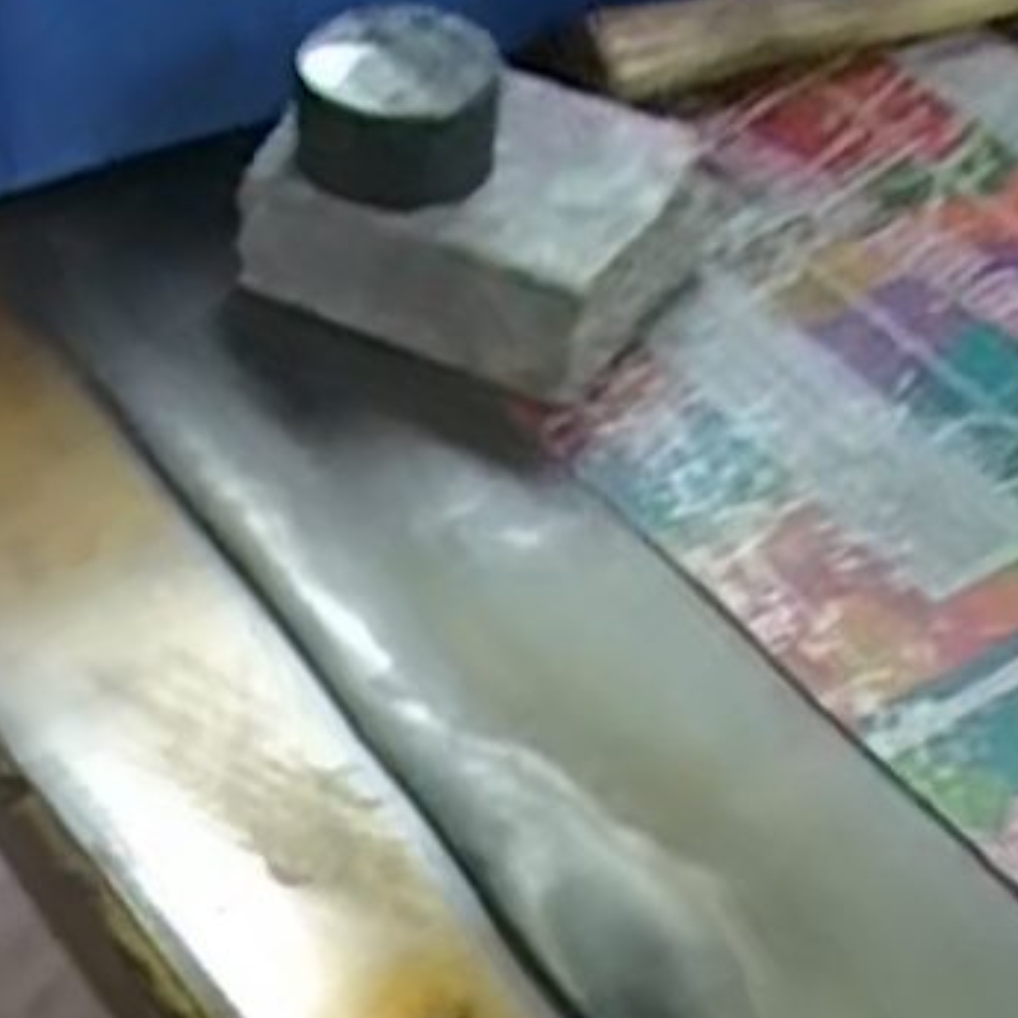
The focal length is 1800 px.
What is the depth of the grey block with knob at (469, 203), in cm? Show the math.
Edge pixels: (277, 123), (683, 286)
Actual span ≈ 8.5 cm
Span in the image = √((683 - 277)² + (286 - 123)²) = 437 px
Depth = focal length · actual span / span in the image = 1800 · 8.5 / 437 = 35.0 cm
